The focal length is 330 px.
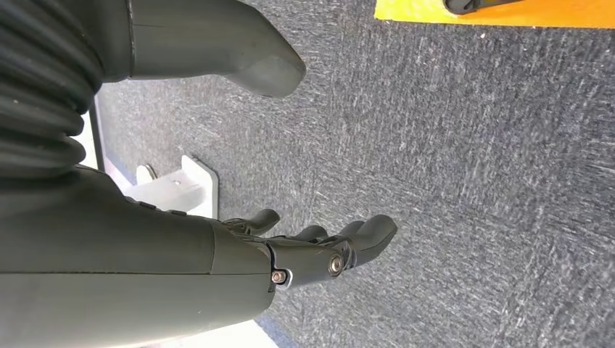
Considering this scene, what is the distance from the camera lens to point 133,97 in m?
1.57

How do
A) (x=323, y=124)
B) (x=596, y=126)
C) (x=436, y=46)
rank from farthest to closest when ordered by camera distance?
(x=323, y=124)
(x=436, y=46)
(x=596, y=126)

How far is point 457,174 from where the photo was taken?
0.60 meters

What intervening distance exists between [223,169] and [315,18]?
60.7 centimetres

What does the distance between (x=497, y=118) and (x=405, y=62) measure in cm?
19.6

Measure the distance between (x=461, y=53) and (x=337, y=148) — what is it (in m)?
0.33

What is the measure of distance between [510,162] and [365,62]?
1.107ft

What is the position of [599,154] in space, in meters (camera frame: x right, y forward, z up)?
(0.418, 0.461, 0.027)

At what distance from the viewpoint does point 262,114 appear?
0.94 m

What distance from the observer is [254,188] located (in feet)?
3.38

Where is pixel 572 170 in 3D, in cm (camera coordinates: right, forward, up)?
(40.0, 48.5, 0.3)

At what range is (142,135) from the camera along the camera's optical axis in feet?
5.19

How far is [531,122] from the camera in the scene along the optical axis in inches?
20.01

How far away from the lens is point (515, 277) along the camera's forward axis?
1.858ft

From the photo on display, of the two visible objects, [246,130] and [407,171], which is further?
[246,130]

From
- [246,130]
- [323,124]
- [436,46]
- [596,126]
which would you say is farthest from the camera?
[246,130]

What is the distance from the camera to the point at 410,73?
24.53 inches

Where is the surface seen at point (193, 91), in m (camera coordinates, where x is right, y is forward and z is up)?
(-0.414, 1.175, 0.294)

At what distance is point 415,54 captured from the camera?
60.9cm

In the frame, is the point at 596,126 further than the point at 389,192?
No

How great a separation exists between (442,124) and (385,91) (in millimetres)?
133

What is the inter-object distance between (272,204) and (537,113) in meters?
0.70

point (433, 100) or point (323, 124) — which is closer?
point (433, 100)
